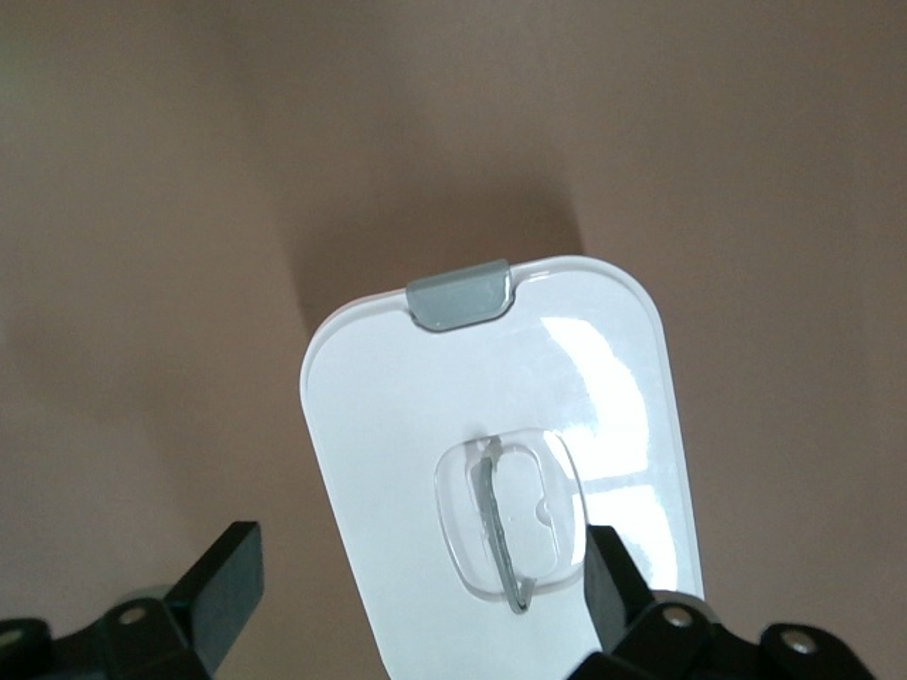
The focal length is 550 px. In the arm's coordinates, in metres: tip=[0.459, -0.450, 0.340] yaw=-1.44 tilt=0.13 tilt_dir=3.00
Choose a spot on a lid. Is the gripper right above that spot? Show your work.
Lid: pixel (489, 407)
Where the gripper would land: (452, 380)
Gap right in the picture ≈ 0.023 m
Gap up in the picture ≈ -0.018 m
Picture right, in the arm's axes = (cos(yaw), sin(yaw)) = (cos(-1.44), sin(-1.44)) = (0.130, -0.991)
Picture up, in the arm's axes = (-sin(yaw), cos(yaw)) = (0.991, 0.130)
Move = gap right × picture right + gap up × picture up = 0.023 × (0.130, -0.991) + (-0.018) × (0.991, 0.130) = (-0.015, -0.025) m
Goal = tip + move = (0.459, -0.450) + (-0.015, -0.025) = (0.444, -0.475) m
Length of the move = √((-0.015)² + (-0.025)²) = 0.029 m
Lined up (within 0.02 m)? 0.029 ≥ 0.02, so no
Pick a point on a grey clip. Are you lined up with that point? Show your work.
Grey clip: pixel (471, 296)
Where the gripper would land: (452, 380)
Gap right in the picture ≈ 0.012 m
Gap up in the picture ≈ 0.054 m
Picture right, in the arm's axes = (cos(yaw), sin(yaw)) = (cos(-1.44), sin(-1.44)) = (0.130, -0.991)
Picture up, in the arm's axes = (-sin(yaw), cos(yaw)) = (0.991, 0.130)
Move = gap right × picture right + gap up × picture up = 0.012 × (0.130, -0.991) + 0.054 × (0.991, 0.130) = (0.055, -0.005) m
Goal = tip + move = (0.459, -0.450) + (0.055, -0.005) = (0.514, -0.455) m
Length of the move = √(0.055² + (-0.005)²) = 0.055 m
Lined up (within 0.02 m)? 0.055 ≥ 0.02, so no
